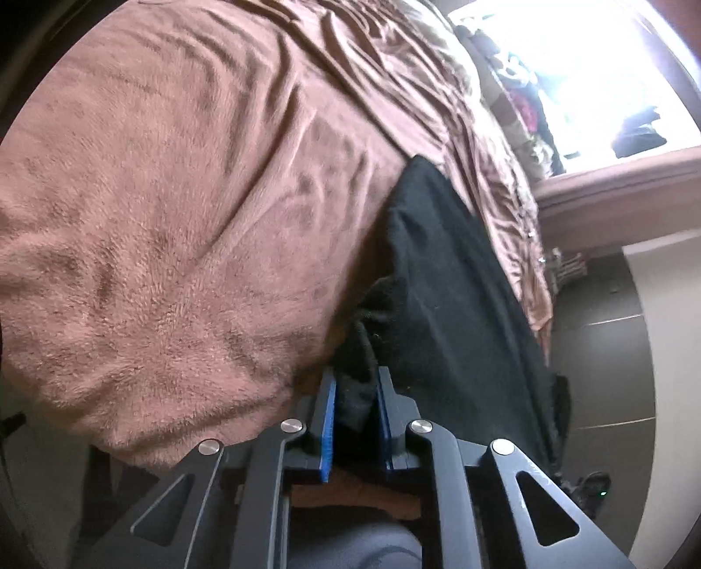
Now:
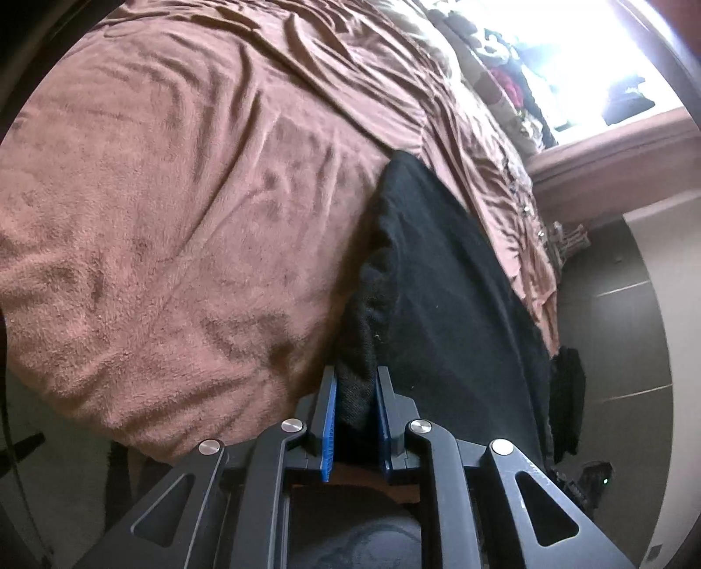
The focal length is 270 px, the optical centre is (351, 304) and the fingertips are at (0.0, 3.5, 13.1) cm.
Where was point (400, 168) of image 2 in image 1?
[416, 172]
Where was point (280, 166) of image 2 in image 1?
[315, 170]
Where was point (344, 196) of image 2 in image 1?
[374, 208]
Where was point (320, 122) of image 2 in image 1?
[354, 128]
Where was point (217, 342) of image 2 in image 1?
[241, 359]
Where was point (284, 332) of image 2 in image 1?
[311, 351]
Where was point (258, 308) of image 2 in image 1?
[286, 324]
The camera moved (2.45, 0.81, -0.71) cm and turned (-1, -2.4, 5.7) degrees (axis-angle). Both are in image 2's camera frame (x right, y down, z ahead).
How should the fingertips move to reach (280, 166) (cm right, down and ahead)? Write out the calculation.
Match in image 1: (315, 170)
Lens distortion: too large to triangulate
Depth ≈ 16.8 cm
Right of the camera ≈ -5.0 cm
Down from the camera ≈ -9.7 cm
From the fingertips = (right, down, depth) - fingertips = (-5.0, -9.7, 16.8) - (0.0, 3.5, 13.1) = (-5.0, -13.2, 3.7) cm
Would the fingertips close on that exact spot? no
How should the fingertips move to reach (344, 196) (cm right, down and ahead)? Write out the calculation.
Match in image 1: (374, 208)
Lens distortion: small
Corrected for the turn = (374, 208) rotated by (1, 2.4, -5.7) degrees = (376, 200)
Disparity in x = 376 - 344 = 32 px
Pixels from centre = 376 - 351 = 25 px
Depth = (focal length · move right - pixels from centre · move ahead) / disparity = (270 · 2.45 - 25 · (-0.71)) / 32 = (661.5 - (-17.75)) / 32 = 679.25 / 32 = 21.2 cm
Right of the camera ≈ -0.6 cm
Down from the camera ≈ -9.0 cm
From the fingertips = (right, down, depth) - fingertips = (-0.6, -9.0, 21.2) - (0.0, 3.5, 13.1) = (-0.6, -12.5, 8.1) cm
Would the fingertips close on that exact spot? no
